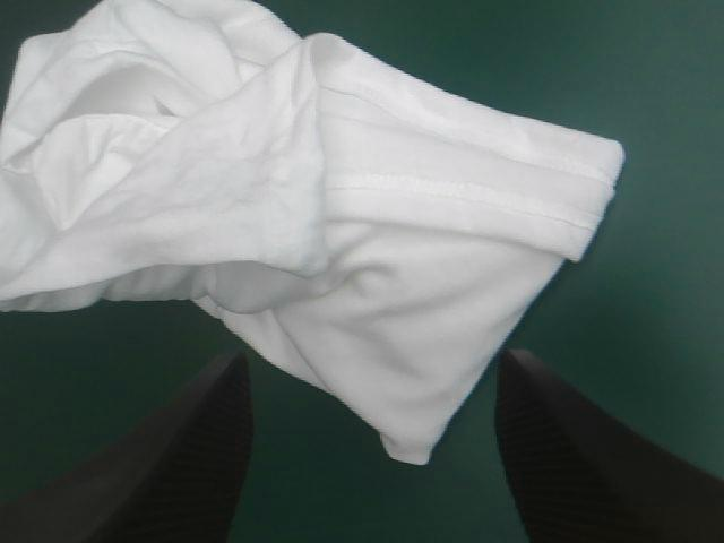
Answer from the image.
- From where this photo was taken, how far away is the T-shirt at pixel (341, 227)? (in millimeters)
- about 210 millimeters
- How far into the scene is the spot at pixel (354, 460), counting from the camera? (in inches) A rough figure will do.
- about 10 inches
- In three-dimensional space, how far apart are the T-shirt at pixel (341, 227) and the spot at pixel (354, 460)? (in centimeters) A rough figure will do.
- about 10 centimeters
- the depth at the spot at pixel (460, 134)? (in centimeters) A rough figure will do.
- about 22 centimeters
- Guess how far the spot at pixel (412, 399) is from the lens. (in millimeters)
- about 217 millimeters
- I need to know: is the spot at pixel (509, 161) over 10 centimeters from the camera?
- yep
